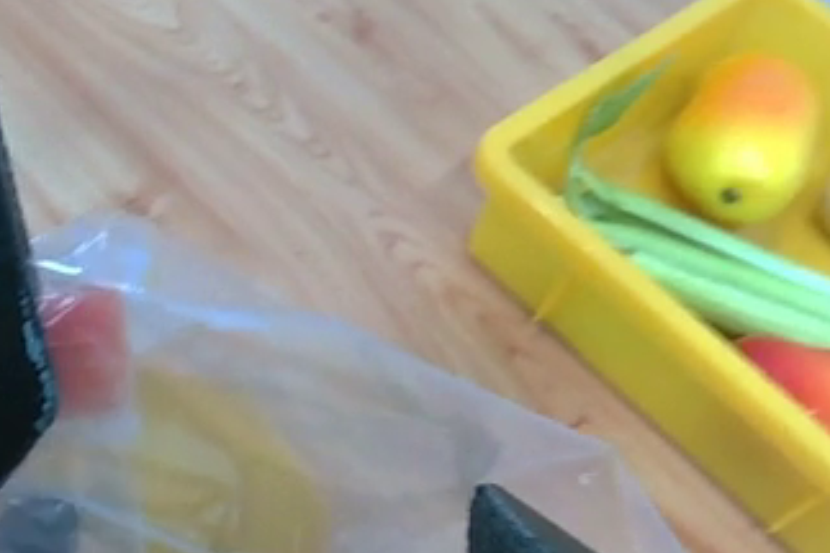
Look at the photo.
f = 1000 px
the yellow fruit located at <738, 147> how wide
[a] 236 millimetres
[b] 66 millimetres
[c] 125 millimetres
b
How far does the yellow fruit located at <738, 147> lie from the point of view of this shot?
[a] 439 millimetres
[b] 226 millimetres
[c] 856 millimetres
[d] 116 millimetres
a
